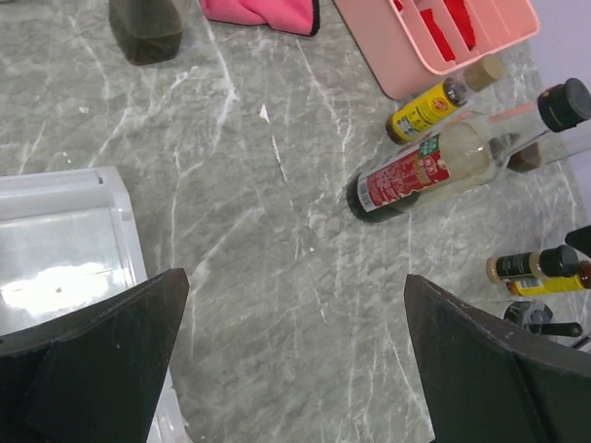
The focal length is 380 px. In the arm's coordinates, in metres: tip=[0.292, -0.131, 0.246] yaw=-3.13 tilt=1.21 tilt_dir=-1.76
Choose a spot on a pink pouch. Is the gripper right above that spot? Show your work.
Pink pouch: pixel (297, 17)
Where the gripper would land: (187, 316)
Gap right in the image ≈ 0.085 m
Gap up in the image ≈ 0.351 m
Image right, in the arm's axes = (cos(yaw), sin(yaw)) = (cos(-3.13), sin(-3.13)) = (-1.000, -0.012)
Image up, in the arm's axes = (-sin(yaw), cos(yaw)) = (0.012, -1.000)
Move = gap right * image right + gap up * image up = 0.085 * (-1.000, -0.012) + 0.351 * (0.012, -1.000) = (-0.081, -0.352) m
Target = tip + move = (0.292, -0.131) + (-0.081, -0.352) = (0.211, -0.483) m
Distance to move = sqrt((-0.081)^2 + (-0.352)^2) = 0.361 m
Lined up (within 0.02 m)? 0.361 >= 0.02, so no
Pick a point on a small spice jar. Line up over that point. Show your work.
Small spice jar: pixel (559, 262)
Where the gripper would land: (187, 316)
Gap right in the image ≈ 0.410 m
Gap up in the image ≈ 0.075 m
Image right, in the arm's axes = (cos(yaw), sin(yaw)) = (cos(-3.13), sin(-3.13)) = (-1.000, -0.012)
Image up, in the arm's axes = (-sin(yaw), cos(yaw)) = (0.012, -1.000)
Move = gap right * image right + gap up * image up = 0.410 * (-1.000, -0.012) + 0.075 * (0.012, -1.000) = (-0.409, -0.080) m
Target = tip + move = (0.292, -0.131) + (-0.409, -0.080) = (-0.117, -0.211) m
Distance to move = sqrt((-0.409)^2 + (-0.080)^2) = 0.417 m
Already lined up (within 0.02 m)? 0.417 >= 0.02, so no
